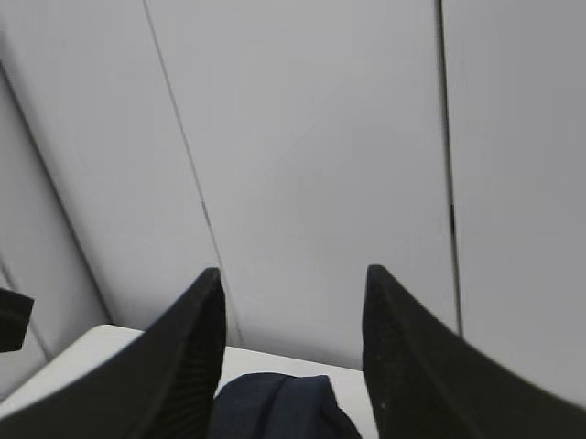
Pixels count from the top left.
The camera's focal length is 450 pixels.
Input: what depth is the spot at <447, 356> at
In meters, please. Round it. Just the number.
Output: 0.08
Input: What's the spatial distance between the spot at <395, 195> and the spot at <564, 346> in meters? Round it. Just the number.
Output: 0.23
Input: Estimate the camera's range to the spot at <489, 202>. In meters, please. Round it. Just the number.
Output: 0.42
